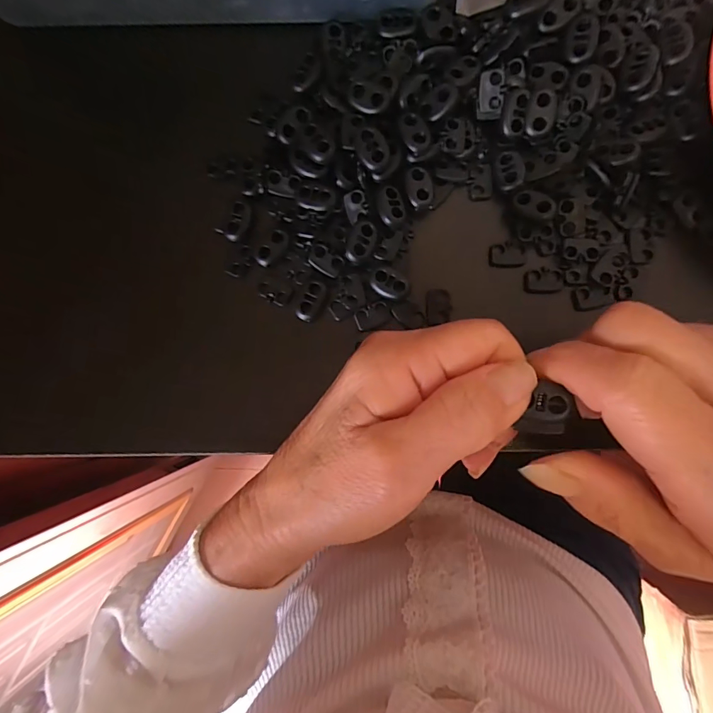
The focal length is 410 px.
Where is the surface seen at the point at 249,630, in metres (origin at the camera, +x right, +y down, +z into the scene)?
(-0.051, 0.130, 0.196)

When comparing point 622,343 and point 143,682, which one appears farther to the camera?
point 143,682

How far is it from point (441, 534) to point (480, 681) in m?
0.097

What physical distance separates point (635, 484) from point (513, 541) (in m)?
0.201

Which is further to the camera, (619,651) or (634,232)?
(619,651)

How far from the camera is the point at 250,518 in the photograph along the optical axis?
0.516ft

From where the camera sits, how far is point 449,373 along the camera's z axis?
139 mm

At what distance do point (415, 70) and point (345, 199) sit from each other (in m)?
0.071

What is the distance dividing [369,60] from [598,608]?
37.9 centimetres

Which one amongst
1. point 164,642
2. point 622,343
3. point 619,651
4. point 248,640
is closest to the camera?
point 622,343

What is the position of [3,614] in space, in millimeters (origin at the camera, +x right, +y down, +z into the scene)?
(-352, 257, 413)

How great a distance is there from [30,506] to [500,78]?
0.638 meters

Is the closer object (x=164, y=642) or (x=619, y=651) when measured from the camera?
(x=164, y=642)

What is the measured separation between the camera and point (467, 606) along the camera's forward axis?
0.253 m

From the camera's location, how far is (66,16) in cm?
22.1

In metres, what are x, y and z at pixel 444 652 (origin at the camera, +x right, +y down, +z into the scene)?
(0.047, 0.158, 0.221)

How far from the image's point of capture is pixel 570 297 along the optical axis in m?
0.207

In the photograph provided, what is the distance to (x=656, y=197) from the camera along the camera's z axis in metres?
0.202

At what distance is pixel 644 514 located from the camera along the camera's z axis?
134mm

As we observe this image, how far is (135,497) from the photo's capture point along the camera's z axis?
0.555 m

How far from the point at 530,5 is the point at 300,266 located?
16.7cm

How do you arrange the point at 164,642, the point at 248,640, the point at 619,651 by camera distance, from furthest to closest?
the point at 619,651 > the point at 248,640 > the point at 164,642

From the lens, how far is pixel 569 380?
133 mm
